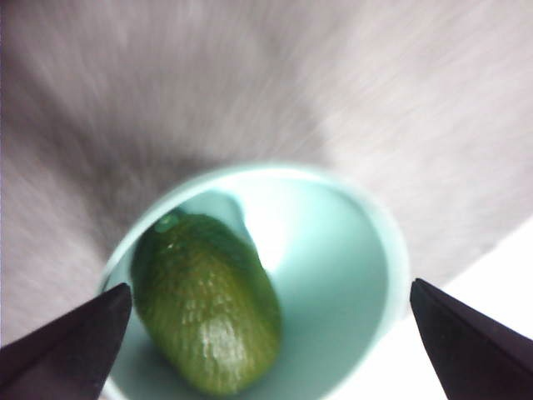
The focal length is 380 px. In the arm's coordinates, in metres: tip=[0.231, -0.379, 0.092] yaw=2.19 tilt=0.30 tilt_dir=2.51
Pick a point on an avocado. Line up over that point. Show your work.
Avocado: pixel (206, 303)
Going straight down, the gripper lands at: (249, 248)
Error right in the picture ≈ -0.021 m
Error up in the picture ≈ -0.011 m
Picture right, in the arm's axes = (cos(yaw), sin(yaw)) = (cos(2.19), sin(2.19)) = (-0.580, 0.814)
Picture up, in the arm's axes = (-sin(yaw), cos(yaw)) = (-0.814, -0.580)
Move = error right × picture right + error up × picture up = -0.021 × (-0.580, 0.814) + (-0.011) × (-0.814, -0.580) = (0.021, -0.011) m
Target = tip + move = (0.231, -0.379) + (0.021, -0.011) = (0.252, -0.390) m
Length of the move = √(0.021² + (-0.011)²) = 0.024 m
Lined up to begin with (within 0.02 m)? 0.024 ≥ 0.02, so no
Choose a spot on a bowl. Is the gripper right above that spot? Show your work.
Bowl: pixel (330, 245)
Going straight down, the gripper lands at: (249, 248)
Error right in the picture ≈ 0.041 m
Error up in the picture ≈ -0.007 m
Picture right, in the arm's axes = (cos(yaw), sin(yaw)) = (cos(2.19), sin(2.19)) = (-0.580, 0.814)
Picture up, in the arm's axes = (-sin(yaw), cos(yaw)) = (-0.814, -0.580)
Move = error right × picture right + error up × picture up = 0.041 × (-0.580, 0.814) + (-0.007) × (-0.814, -0.580) = (-0.018, 0.037) m
Target = tip + move = (0.231, -0.379) + (-0.018, 0.037) = (0.213, -0.342) m
Length of the move = √((-0.018)² + 0.037²) = 0.041 m
Lined up (within 0.02 m)? 0.041 ≥ 0.02, so no
